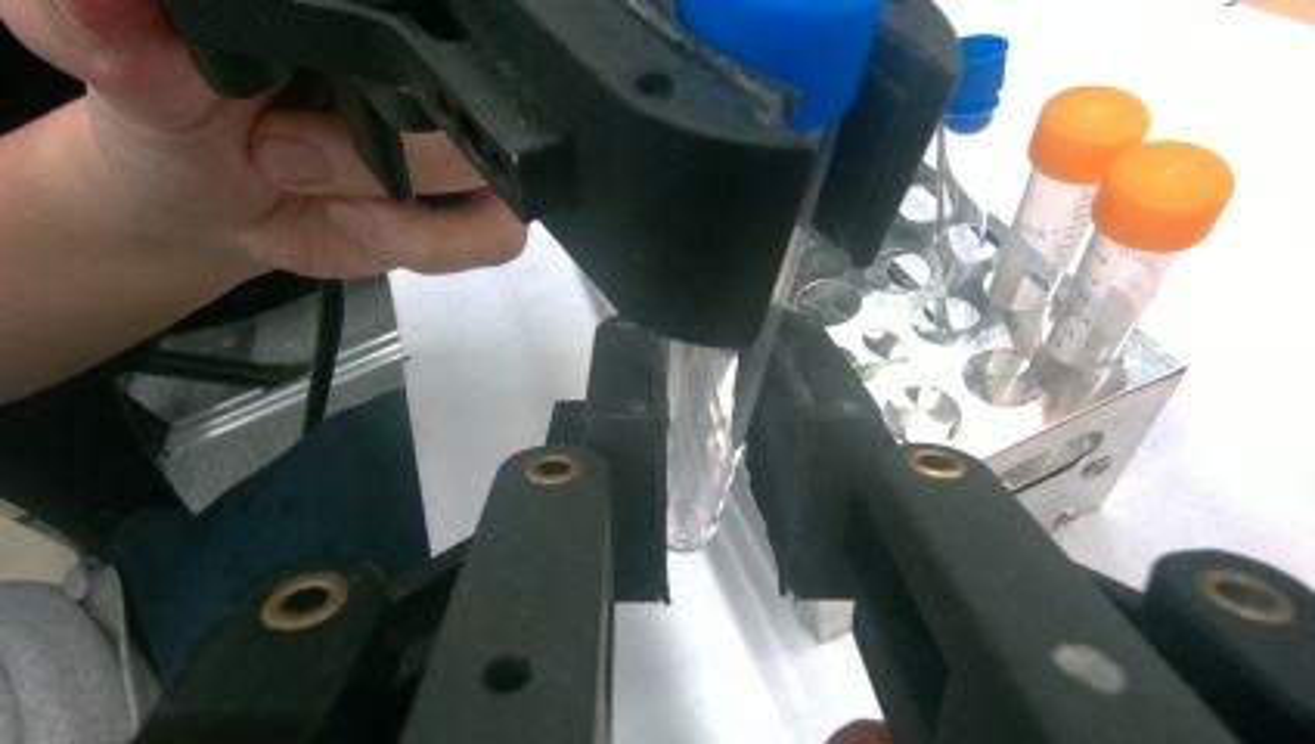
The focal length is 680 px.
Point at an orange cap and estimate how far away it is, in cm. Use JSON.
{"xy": [1093, 122], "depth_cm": 13.9}
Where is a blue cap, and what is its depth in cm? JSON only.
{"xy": [975, 100], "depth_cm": 16.5}
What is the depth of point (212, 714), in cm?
4.8
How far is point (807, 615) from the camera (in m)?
0.204
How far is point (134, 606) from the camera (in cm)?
30.9
